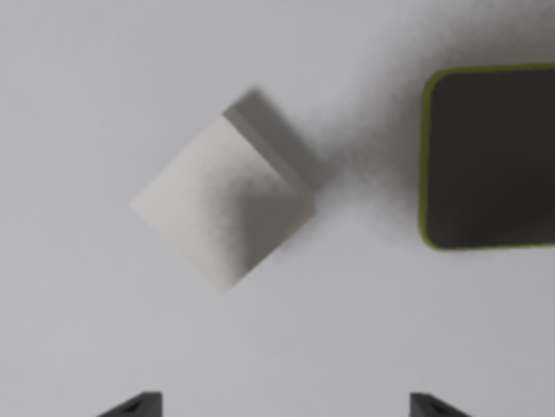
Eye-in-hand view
- So how far away from us is the spot at pixel [72, 128] in this picture? Give it in millimeters.
- 218 millimetres
- Tell me the distance from the camera to the spot at pixel [252, 398]. Give it in millimeters.
- 251 millimetres
- Report the depth value at the spot at pixel [95, 48]. Give it in millimeters.
- 210 millimetres
- How much is the distance from the spot at pixel [46, 151] to the spot at pixel [393, 261]? Give it in millimeters.
- 151 millimetres
- The spot at pixel [72, 128] from the spot at pixel [53, 63], distance? Give it in millimeters.
- 25 millimetres
- depth of the spot at pixel [53, 63]
Give it in millimeters.
- 212 millimetres
